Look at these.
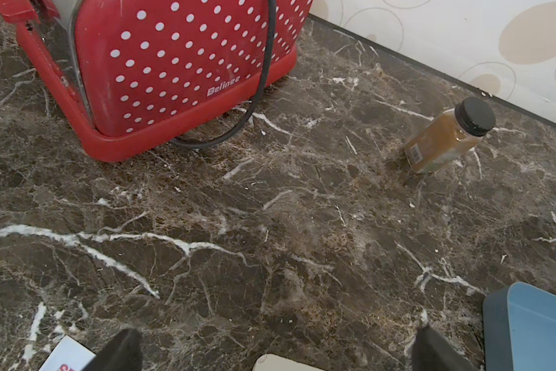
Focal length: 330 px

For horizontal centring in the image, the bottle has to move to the left.
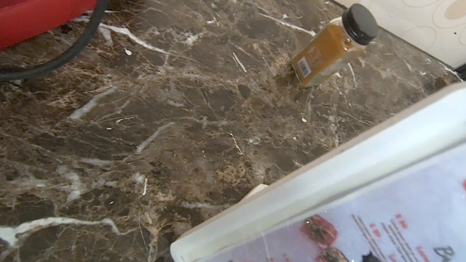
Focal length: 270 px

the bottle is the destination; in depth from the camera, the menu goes farther
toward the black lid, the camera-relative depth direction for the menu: farther
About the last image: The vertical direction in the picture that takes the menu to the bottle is up.
